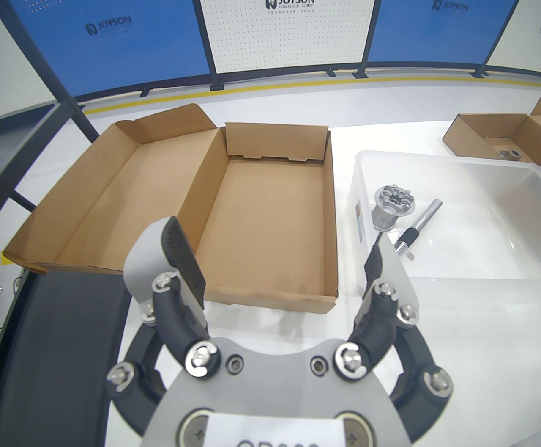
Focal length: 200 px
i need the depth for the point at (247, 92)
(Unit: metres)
around 1.622 m

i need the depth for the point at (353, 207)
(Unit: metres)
around 0.333 m

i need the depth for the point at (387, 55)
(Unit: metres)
around 1.626 m

